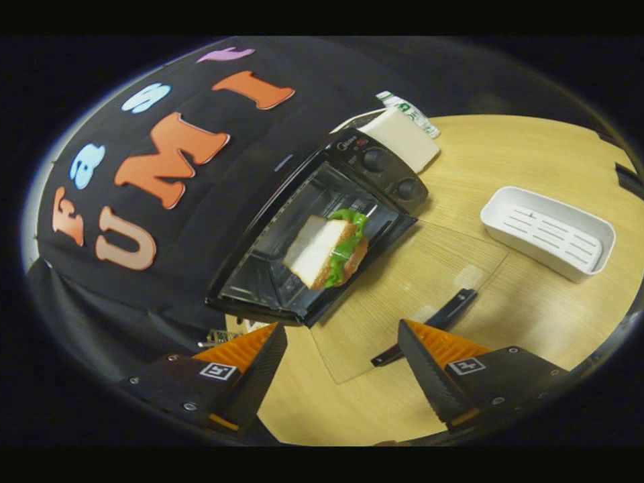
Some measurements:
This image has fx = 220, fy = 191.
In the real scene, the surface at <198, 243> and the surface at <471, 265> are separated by 871 millimetres, point to point.
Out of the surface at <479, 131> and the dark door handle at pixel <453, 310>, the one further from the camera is the surface at <479, 131>.
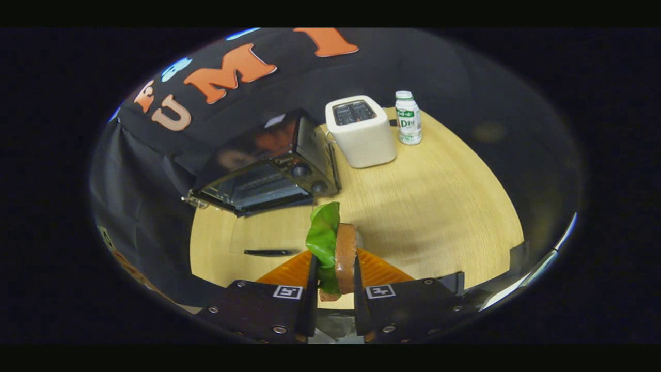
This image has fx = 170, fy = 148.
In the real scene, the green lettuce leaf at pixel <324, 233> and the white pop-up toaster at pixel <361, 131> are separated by 248 millimetres, point to point.
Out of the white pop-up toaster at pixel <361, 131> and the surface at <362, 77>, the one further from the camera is the surface at <362, 77>.
